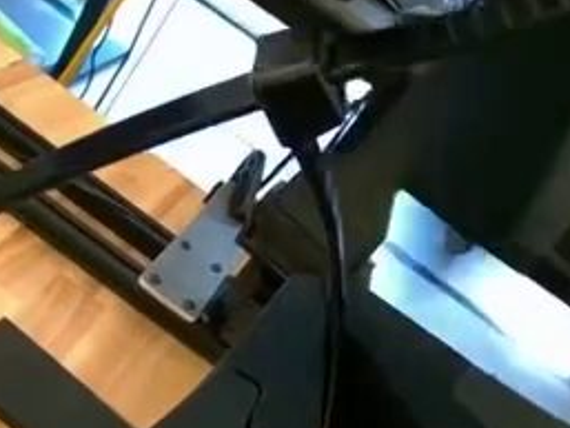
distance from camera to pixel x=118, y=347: 48.4 centimetres
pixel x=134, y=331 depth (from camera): 50.2 centimetres
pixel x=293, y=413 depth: 6.5 centimetres
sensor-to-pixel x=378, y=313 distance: 9.0 centimetres
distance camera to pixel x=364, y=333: 8.4 centimetres
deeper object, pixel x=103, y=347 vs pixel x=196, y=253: pixel x=196, y=253
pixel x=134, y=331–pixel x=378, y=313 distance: 43.4 centimetres
